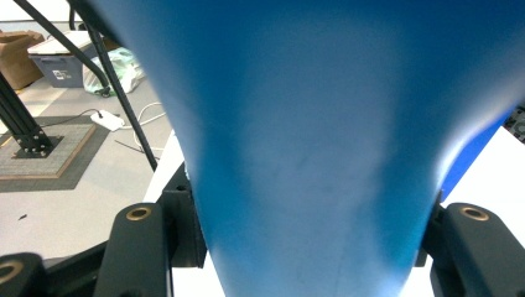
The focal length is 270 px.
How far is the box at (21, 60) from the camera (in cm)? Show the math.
True span ≈ 43.3 cm
Opposite edges: (21, 31), (21, 87)
Span in the image = 87 - 31 = 56 px
Distance = focal length * true span / span in the image = 270 * 43.3 / 56 = 208.8 cm
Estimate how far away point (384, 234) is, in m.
0.06
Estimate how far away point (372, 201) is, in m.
0.06
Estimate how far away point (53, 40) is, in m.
2.09
